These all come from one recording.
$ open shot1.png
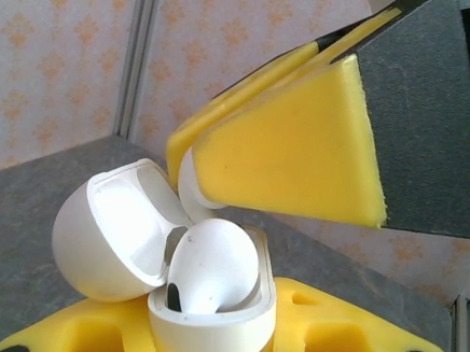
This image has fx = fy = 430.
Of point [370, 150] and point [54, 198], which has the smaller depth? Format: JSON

{"answer": "point [370, 150]"}

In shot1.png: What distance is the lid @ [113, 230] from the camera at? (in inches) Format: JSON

{"answer_in": 2.7}

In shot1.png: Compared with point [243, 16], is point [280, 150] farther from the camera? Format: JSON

{"answer": false}

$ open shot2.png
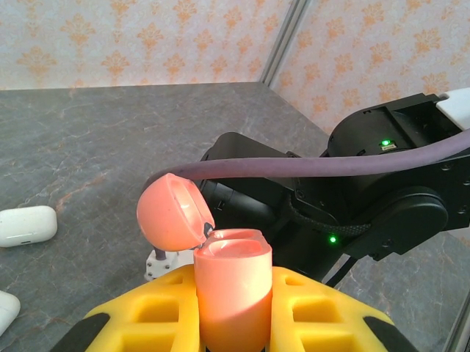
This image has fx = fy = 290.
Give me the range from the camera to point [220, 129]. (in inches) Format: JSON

{"answer_in": 24.3}

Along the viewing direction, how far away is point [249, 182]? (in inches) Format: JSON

{"answer_in": 6.7}

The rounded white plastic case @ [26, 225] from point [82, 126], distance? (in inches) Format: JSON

{"answer_in": 8.7}

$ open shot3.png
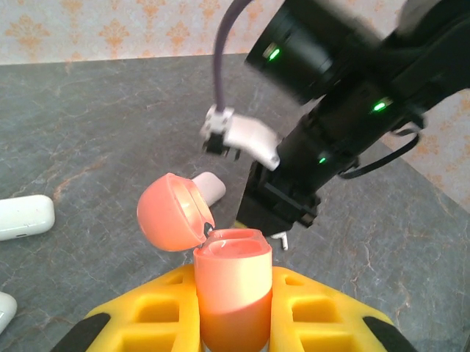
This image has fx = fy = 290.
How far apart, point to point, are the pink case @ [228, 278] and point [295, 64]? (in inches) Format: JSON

{"answer_in": 7.0}

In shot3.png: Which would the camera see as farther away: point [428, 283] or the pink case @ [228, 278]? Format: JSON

{"answer": "point [428, 283]"}

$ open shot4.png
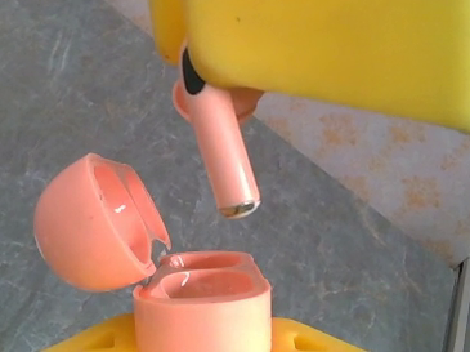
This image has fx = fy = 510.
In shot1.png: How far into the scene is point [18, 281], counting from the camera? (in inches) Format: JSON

{"answer_in": 19.5}

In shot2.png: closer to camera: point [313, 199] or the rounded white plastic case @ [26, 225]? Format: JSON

{"answer": "point [313, 199]"}

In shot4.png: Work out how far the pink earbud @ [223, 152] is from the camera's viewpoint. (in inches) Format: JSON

{"answer_in": 2.8}

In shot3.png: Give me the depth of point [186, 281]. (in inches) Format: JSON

{"answer_in": 3.2}

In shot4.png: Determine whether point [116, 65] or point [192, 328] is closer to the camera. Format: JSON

{"answer": "point [192, 328]"}

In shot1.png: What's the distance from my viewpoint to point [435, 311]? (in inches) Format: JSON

{"answer_in": 26.8}

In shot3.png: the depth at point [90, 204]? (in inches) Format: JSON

{"answer_in": 13.4}

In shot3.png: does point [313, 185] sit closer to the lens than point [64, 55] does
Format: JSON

{"answer": true}

